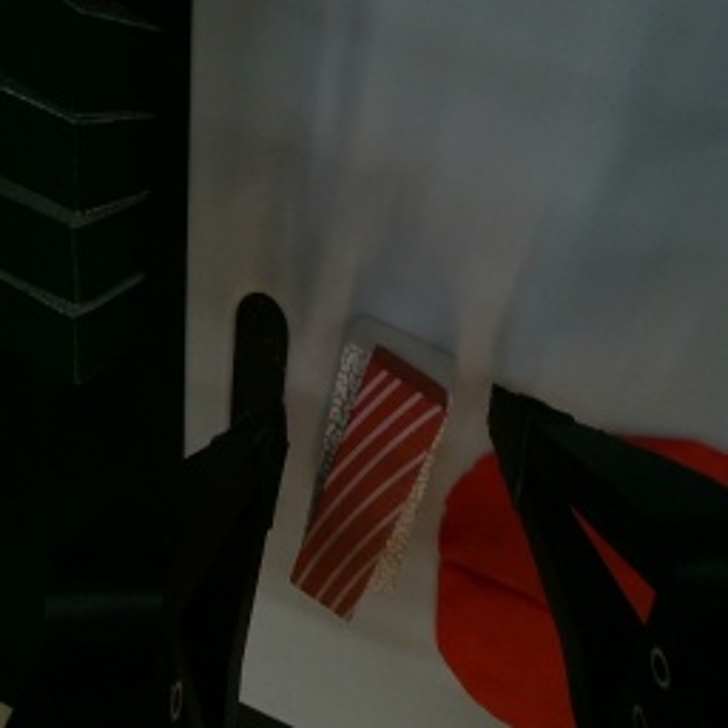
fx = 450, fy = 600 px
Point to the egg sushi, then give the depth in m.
No egg sushi visible.
The spot at 709,356 is how far from the camera? No need to be exact.
~0.12 m.
Give a pixel on the salmon sushi, and its distance along the optical axis in m.
373,476, 0.15 m
How far is the spot at 379,24 from me, looking through this camera? No need to be exact.
~0.12 m.
